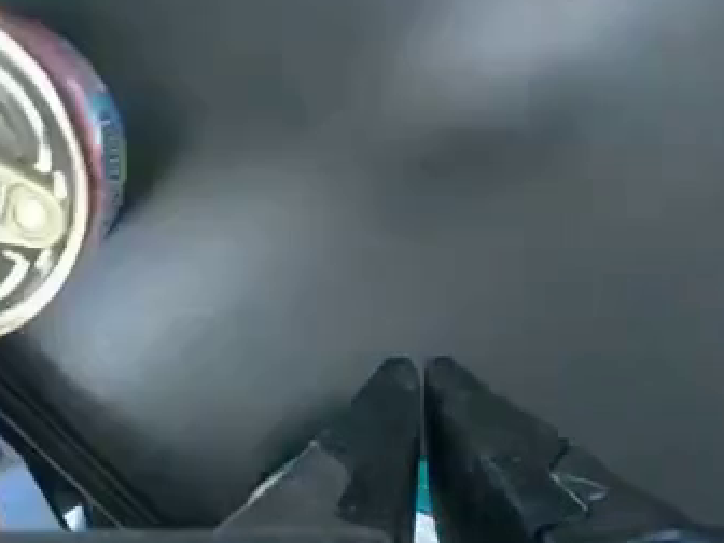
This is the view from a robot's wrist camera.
Query: Compute the depth of the surface at (578,216) in camera coordinates. In cm, please.
Result: 21.1cm
Query: As seen in the photo, which lies farther from the camera: the surface at (29,171) or the surface at (440,248)?
Result: the surface at (440,248)
Query: Need to know the nearer one: the surface at (74,505) or the surface at (113,190).
Result: the surface at (113,190)
Query: The surface at (300,59) closer than 10cm to the lens? Yes or no?
Result: no
Query: Roughly how far is the surface at (113,190) from the surface at (300,59) in the actual scene? In cm, please.
Result: 6.4cm
Query: Let me know whether the surface at (317,242) is farther from the camera than 9cm. Yes or no?
Result: yes
